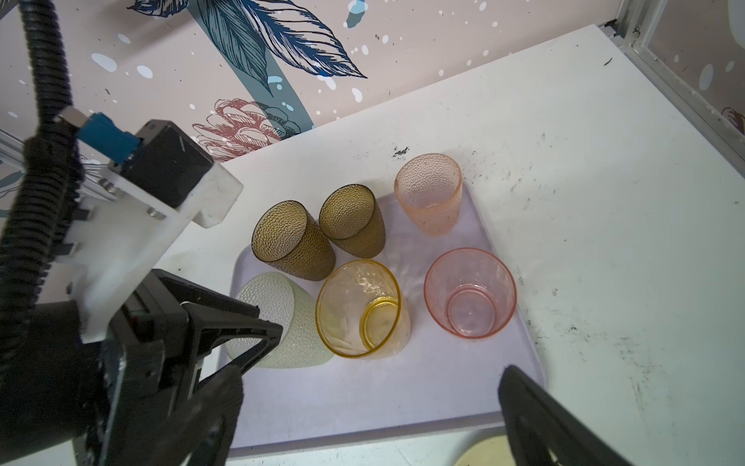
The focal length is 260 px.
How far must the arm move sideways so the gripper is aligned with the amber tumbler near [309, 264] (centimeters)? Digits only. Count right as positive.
-7.2

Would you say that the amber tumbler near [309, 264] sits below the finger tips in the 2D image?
no

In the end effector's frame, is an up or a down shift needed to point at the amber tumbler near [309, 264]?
down

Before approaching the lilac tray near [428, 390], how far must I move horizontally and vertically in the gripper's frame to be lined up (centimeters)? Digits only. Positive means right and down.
5.9, 16.8

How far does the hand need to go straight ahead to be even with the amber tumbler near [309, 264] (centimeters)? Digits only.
20.4

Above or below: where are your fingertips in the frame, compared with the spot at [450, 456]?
above

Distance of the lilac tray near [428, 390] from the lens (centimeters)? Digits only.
26.4

